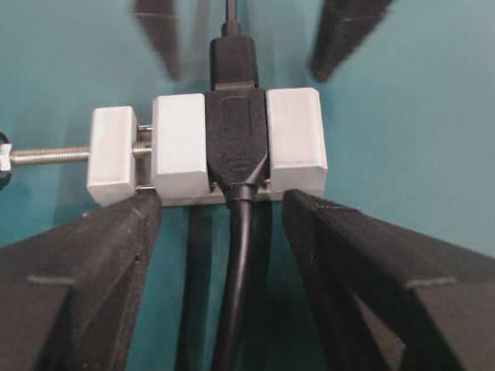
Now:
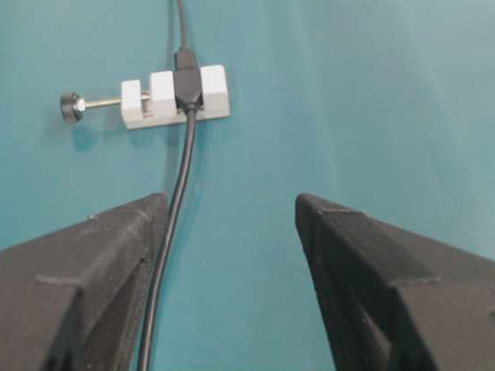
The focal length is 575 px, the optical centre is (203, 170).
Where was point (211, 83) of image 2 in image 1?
[290, 134]
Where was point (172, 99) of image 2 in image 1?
[200, 170]
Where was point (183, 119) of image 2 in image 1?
[223, 202]
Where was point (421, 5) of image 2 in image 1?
out of view
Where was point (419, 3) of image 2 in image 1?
out of view
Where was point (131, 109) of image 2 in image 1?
[109, 184]
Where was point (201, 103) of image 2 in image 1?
[265, 177]
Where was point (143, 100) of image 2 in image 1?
[137, 158]
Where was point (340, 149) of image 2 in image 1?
out of view
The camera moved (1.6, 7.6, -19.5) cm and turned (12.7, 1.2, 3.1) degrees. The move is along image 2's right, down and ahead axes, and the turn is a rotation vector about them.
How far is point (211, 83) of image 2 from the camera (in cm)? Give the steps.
Same point in image 1: (290, 134)
Lens distortion: small
Without the rotation = (290, 134) rotated by (-12.7, -1.2, -3.1) degrees = (280, 258)
Disparity in y = 258 - 83 = 175 px
Pixels from centre = 258 - 170 = 88 px
Depth = (focal length · move down - pixels from centre · move ahead) / disparity = (575 · 7.6 - 88 · (-19.5)) / 175 = (4370 - (-1716)) / 175 = 6086 / 175 = 34.8 cm
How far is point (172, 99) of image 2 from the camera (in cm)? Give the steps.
Same point in image 1: (200, 170)
Lens distortion: small
Without the rotation = (200, 170) rotated by (-12.7, -1.2, -3.1) degrees = (191, 300)
Disparity in y = 300 - 99 = 201 px
Pixels from centre = 300 - 170 = 130 px
Depth = (focal length · move down - pixels from centre · move ahead) / disparity = (575 · 7.6 - 130 · (-19.5)) / 201 = (4370 - (-2535)) / 201 = 6905 / 201 = 34.4 cm
